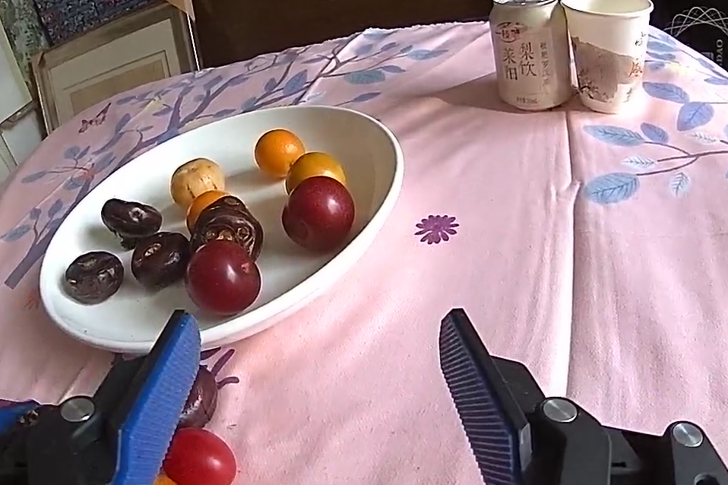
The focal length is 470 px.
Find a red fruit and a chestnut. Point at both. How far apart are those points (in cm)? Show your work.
Red fruit: at (320, 210), depth ≈ 25.1 cm
Chestnut: at (159, 255), depth ≈ 27.4 cm
Offset in the image plane ≈ 10.2 cm
Depth offset = 27.4 − 25.1 = 2.3 cm
Straight-line distance = √(offset in the image plane² + depth offset²) = √(10.2² + 2.3²) = 10.5 cm
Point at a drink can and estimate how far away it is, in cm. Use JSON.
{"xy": [527, 18], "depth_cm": 30.7}
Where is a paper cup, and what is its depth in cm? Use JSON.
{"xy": [607, 22], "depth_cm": 26.4}
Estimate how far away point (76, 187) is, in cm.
46.9
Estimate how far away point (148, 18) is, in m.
1.19
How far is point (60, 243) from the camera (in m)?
0.31
